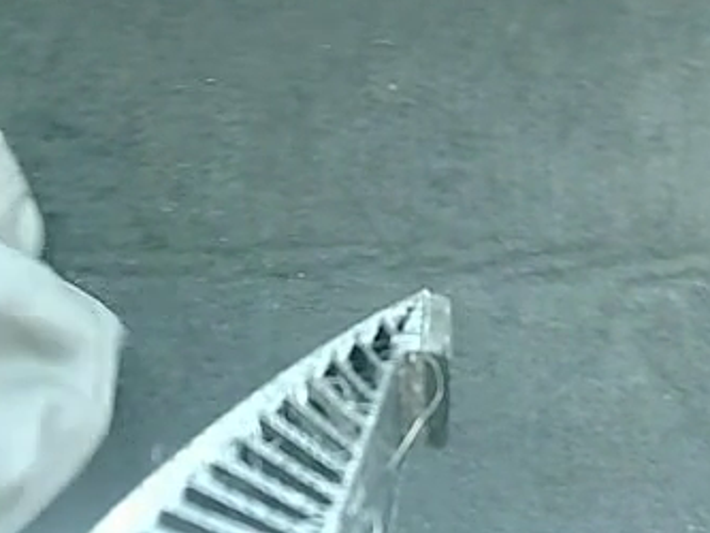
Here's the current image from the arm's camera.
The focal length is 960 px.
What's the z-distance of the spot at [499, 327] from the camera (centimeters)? 28.1 centimeters
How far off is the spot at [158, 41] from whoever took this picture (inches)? 12.5 inches
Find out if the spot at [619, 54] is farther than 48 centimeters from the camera no
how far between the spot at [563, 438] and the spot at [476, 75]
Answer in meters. 0.119 meters
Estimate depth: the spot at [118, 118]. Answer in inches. 12.2 inches
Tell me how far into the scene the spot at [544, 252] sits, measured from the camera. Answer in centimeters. 28.8 centimeters
